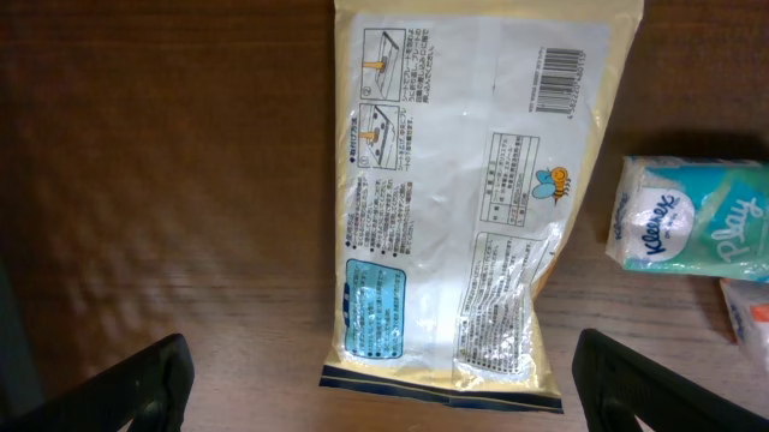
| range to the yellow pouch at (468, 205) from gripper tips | 10.3 cm |
